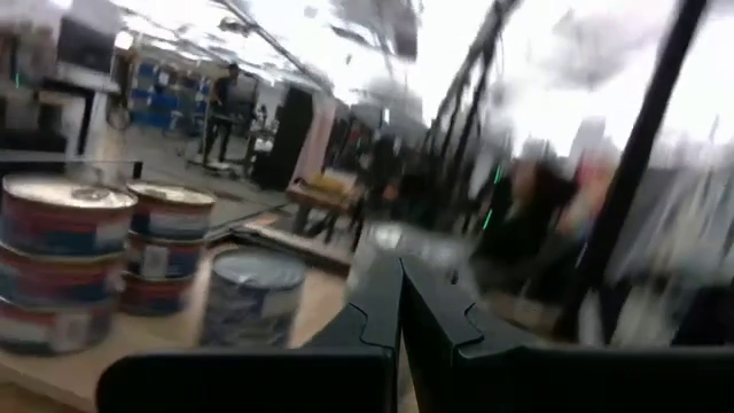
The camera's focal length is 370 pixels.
Query: Assess if pixel (582, 145) is at a larger distance from the camera than pixel (447, 328). Reply YES or NO.
Result: YES
Query: What depth would a depth sensor at the camera report for pixel (95, 71) (metres)?
Result: 3.62
Query: How much distance separates the camera from pixel (616, 328) (metres)?
Result: 2.87
Query: Judging from the image, how far is pixel (582, 145) from pixel (432, 23) (metres)?
Result: 2.10
Query: Of pixel (103, 104) and pixel (76, 254), which has the smaller depth?
Result: pixel (76, 254)
Query: the camera and pixel (432, 23) less than 2.2 meters apart? Reply YES or NO.
Result: NO
